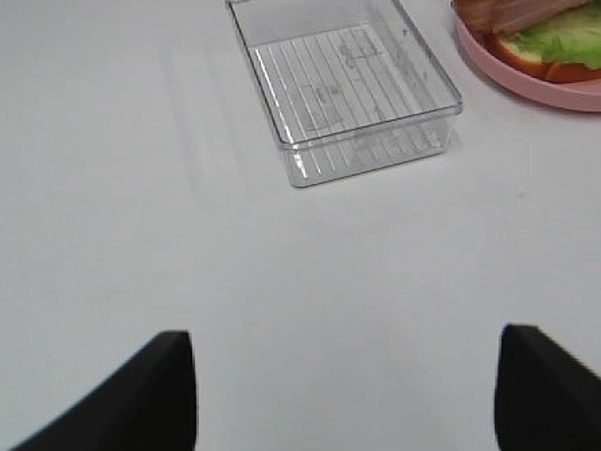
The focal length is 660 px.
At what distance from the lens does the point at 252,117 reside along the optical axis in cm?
52.5

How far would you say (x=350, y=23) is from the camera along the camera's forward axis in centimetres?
59.1

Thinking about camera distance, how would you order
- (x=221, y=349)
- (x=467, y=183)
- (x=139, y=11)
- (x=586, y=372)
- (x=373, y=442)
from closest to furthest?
(x=586, y=372), (x=373, y=442), (x=221, y=349), (x=467, y=183), (x=139, y=11)

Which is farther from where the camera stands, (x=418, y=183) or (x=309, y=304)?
(x=418, y=183)

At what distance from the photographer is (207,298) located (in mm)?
423

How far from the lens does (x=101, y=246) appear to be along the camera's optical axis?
0.453 meters

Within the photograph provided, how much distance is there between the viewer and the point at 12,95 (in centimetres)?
55.4

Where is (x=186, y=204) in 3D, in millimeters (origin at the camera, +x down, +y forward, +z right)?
(-15, 473, -80)

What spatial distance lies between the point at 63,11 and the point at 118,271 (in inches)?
12.23

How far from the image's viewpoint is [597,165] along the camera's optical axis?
0.472 metres

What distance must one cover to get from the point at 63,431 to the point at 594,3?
1.895 ft

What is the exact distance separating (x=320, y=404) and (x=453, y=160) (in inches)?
8.30

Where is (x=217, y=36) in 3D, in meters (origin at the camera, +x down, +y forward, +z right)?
(-0.168, 0.591, -0.074)

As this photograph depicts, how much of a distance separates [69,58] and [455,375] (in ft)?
1.376

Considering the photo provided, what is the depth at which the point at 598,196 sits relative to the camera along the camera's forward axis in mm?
455

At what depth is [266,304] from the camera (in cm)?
41.8

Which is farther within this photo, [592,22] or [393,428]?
[592,22]

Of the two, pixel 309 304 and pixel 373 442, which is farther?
pixel 309 304

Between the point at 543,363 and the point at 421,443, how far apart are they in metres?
0.277

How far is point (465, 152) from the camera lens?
489 millimetres

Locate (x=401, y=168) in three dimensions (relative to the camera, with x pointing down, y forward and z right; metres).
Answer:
(-0.042, 0.482, 0.074)

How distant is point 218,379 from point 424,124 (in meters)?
0.219

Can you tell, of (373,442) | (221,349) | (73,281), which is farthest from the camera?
(73,281)
